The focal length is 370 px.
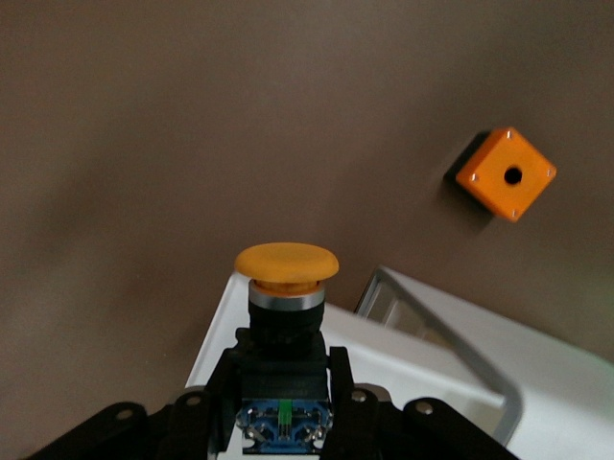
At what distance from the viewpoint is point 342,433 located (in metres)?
0.093

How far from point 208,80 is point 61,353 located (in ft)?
1.270

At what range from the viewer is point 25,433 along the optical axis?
488 millimetres

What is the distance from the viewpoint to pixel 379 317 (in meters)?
0.426

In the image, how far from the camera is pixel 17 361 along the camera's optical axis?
18.40 inches

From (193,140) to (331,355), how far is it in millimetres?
352

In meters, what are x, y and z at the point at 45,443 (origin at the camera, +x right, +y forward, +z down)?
(-0.353, 0.493, 0.284)

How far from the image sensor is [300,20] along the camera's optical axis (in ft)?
1.353

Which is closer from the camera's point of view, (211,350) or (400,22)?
(211,350)

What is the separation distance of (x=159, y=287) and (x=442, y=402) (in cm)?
41.9

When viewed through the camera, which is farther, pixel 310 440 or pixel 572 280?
pixel 572 280

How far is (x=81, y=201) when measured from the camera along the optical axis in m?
0.432

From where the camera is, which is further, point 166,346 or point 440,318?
point 166,346

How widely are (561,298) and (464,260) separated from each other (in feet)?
0.533

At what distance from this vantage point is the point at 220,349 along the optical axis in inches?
10.06

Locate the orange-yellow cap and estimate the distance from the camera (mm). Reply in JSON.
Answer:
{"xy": [286, 262], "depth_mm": 143}

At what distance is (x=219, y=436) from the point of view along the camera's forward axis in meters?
0.122

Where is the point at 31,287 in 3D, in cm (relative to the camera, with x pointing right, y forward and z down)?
(-34.0, 44.9, 6.9)
